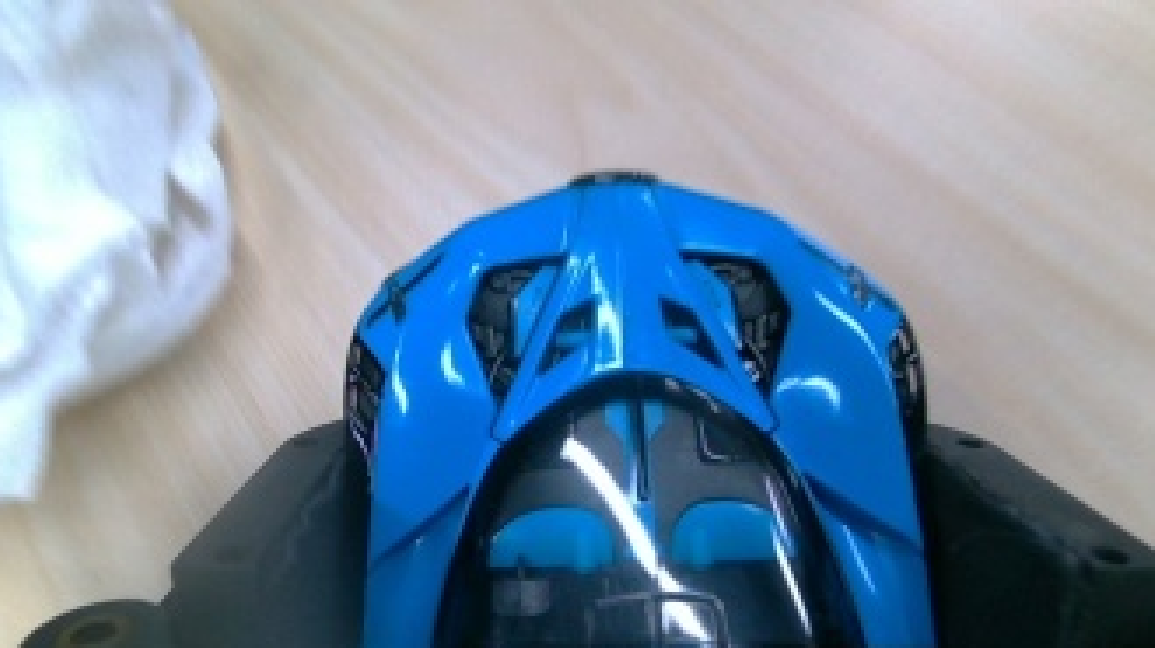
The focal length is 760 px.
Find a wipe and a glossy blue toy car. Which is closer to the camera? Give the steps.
Wipe: pixel (43, 295), depth ≈ 12.7 cm
Glossy blue toy car: pixel (638, 401), depth ≈ 7.6 cm
Depths: 7.6 < 12.7
Answer: glossy blue toy car
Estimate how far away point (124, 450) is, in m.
0.144
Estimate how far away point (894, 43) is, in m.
0.177
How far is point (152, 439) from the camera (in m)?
0.144
